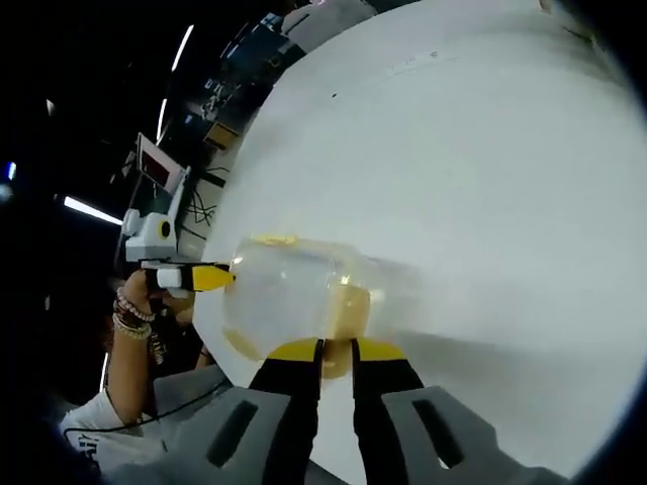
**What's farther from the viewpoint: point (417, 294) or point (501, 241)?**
Out of point (417, 294) and point (501, 241), the one further from the camera is point (417, 294).

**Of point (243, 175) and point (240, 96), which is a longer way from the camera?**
Between point (243, 175) and point (240, 96), the greater distance from the camera belongs to point (240, 96).

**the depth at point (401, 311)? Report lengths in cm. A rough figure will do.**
From the viewpoint of this photo, point (401, 311) is 17 cm away.

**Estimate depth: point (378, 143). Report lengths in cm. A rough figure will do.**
In camera coordinates, point (378, 143) has a depth of 24 cm.

